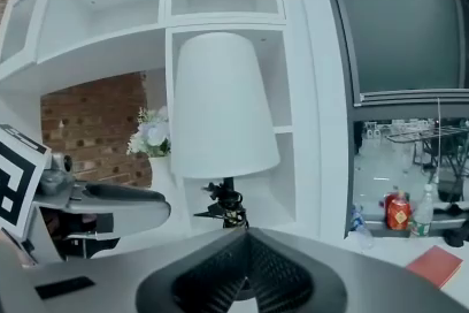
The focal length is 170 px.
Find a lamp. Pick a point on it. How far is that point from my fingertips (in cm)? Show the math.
Where the fingertips would meet: pixel (239, 227), depth ≈ 10.7 cm
Lamp: pixel (220, 106), depth ≈ 18.4 cm
Forward = object depth - fingertip depth = 18.4 - 10.7 = 7.7 cm
Right of the fingertips ≈ -2.6 cm
Down from the fingertips ≈ -9.6 cm
Straight-line distance = sqrt(forward^2 + right^2 + down^2) = sqrt(7.7^2 + (-2.6)^2 + (-9.6)^2) = 12.6 cm
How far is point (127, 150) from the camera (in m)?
0.928
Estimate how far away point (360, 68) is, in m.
0.715
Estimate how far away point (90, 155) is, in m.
0.737
